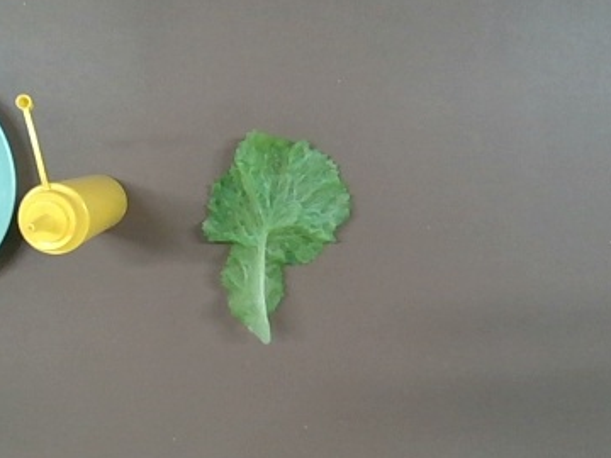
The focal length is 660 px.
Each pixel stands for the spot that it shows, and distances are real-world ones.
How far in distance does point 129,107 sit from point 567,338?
43.5cm

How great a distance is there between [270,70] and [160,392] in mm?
301

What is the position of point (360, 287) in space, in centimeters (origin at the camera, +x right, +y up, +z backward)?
(4.7, -5.2, -58.5)

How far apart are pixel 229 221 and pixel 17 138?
197mm

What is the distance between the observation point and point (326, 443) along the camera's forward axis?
0.60 meters

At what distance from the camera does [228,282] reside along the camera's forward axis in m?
0.56

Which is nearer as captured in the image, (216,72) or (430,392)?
(216,72)

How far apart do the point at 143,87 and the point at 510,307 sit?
373 millimetres

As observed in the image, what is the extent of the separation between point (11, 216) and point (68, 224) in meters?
0.16

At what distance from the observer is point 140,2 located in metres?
0.54

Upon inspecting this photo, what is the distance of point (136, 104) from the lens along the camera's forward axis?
1.814ft

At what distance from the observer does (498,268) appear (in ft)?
1.94

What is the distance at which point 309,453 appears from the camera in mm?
599

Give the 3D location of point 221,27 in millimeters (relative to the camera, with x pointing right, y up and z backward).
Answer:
(-71, 168, -552)

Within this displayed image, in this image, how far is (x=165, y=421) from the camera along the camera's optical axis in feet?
1.92

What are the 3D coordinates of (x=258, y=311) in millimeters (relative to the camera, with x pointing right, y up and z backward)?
(-40, -69, -544)

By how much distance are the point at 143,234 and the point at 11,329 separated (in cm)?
15.0

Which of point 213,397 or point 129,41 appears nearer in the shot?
point 129,41

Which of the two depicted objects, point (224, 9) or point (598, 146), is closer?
point (224, 9)

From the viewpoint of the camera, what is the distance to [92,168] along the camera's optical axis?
55.6cm

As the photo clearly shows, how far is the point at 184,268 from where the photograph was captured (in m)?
0.57
